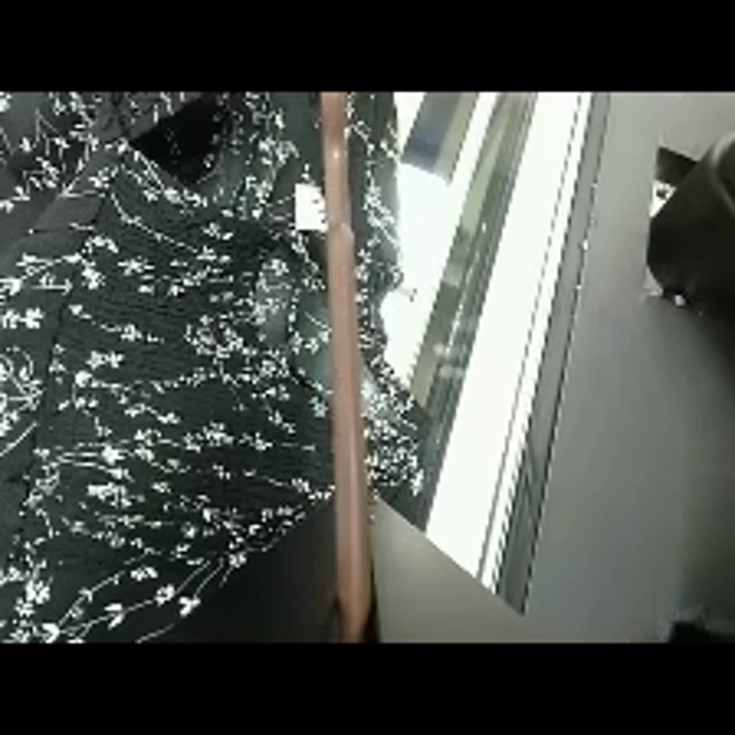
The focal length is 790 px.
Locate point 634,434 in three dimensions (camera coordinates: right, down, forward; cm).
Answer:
(16.1, 2.9, 43.6)

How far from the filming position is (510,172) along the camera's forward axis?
0.518 m

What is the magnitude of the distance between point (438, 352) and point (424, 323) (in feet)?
0.064

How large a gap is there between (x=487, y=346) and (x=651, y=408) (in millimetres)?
100

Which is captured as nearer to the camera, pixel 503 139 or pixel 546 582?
pixel 546 582

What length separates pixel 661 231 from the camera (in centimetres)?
48.9

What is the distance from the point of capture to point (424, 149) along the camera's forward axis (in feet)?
1.683

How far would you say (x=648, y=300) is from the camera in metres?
0.485

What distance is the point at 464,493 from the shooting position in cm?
39.7

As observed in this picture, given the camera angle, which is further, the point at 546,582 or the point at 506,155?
the point at 506,155

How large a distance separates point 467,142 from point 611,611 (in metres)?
0.310

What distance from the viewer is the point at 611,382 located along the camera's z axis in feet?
1.476

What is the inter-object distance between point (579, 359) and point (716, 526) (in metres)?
0.115

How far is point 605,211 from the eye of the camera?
19.76 inches

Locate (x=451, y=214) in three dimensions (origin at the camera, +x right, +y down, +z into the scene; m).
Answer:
(0.067, -0.104, 0.490)

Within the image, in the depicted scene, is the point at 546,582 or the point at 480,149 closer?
the point at 546,582

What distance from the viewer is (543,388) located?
440mm

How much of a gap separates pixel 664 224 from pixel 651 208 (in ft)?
0.096

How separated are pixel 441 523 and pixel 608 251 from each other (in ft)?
0.722

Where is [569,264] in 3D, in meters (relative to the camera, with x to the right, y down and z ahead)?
(0.139, -0.072, 0.486)

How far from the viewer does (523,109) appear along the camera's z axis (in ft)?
1.801
